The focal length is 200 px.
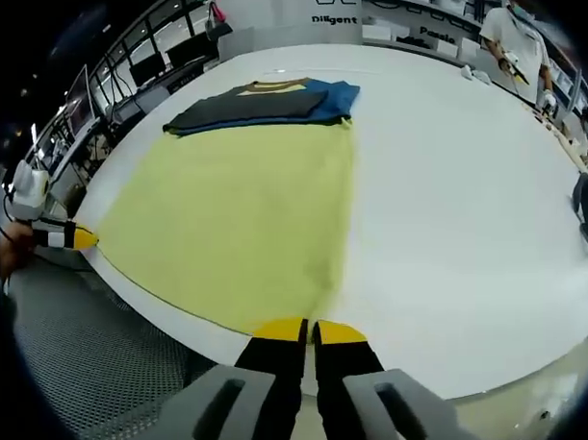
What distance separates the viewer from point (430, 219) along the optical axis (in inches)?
5.57

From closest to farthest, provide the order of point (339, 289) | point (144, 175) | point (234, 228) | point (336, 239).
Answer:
point (339, 289), point (336, 239), point (234, 228), point (144, 175)

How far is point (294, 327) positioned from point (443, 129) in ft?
1.007

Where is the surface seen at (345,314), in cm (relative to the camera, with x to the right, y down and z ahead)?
(3.3, 6.0, 11.6)

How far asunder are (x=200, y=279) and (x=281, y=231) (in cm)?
7.7

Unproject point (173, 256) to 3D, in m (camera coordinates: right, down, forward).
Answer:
(-0.112, 0.032, 0.163)

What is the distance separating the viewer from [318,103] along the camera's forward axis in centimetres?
26.3

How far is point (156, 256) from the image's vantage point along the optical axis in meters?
0.167

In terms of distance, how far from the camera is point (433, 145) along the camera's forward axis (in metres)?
0.193

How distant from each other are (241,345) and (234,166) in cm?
17.7

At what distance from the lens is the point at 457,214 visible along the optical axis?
0.455 feet

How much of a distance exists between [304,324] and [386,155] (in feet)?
0.592

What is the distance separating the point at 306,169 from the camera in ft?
0.632

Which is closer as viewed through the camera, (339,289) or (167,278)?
(339,289)

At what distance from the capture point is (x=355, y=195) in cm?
16.7

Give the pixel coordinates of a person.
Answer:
(511, 35)

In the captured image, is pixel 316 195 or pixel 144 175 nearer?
pixel 316 195

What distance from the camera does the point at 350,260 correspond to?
136 millimetres
